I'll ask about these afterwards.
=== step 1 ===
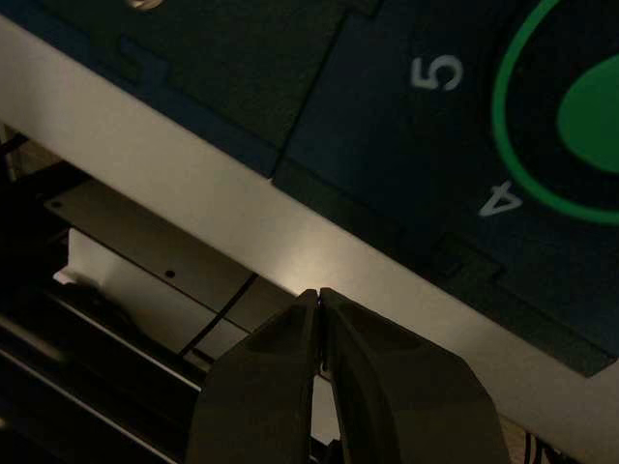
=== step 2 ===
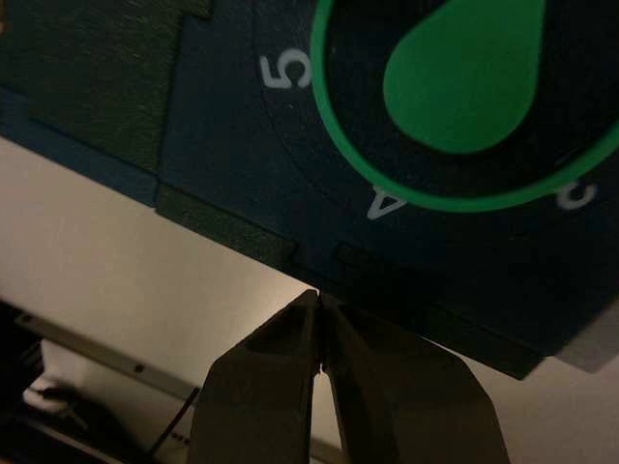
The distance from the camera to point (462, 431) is 70 millimeters.
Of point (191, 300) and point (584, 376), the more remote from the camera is point (191, 300).
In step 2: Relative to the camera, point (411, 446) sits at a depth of 70 millimeters.
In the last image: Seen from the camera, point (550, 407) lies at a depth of 214 millimeters.
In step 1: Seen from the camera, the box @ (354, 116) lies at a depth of 98 millimeters.
